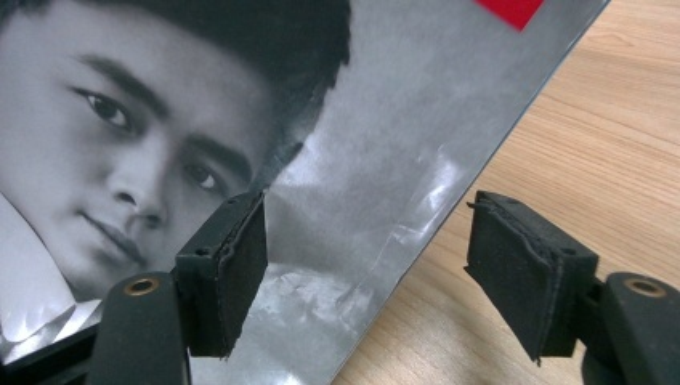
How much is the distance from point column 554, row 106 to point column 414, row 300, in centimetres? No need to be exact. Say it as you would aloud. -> twelve centimetres
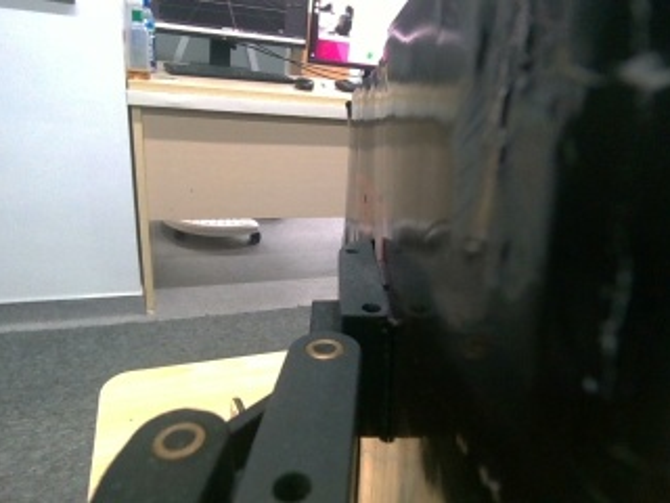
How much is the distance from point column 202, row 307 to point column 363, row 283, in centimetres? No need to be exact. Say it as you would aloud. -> one hundred fifty-seven centimetres
